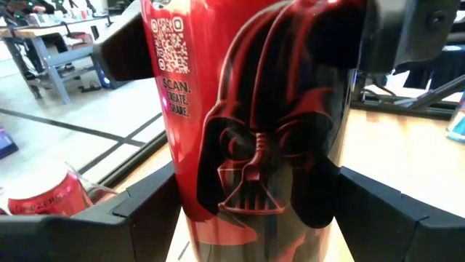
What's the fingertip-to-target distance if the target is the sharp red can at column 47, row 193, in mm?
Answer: 246 mm
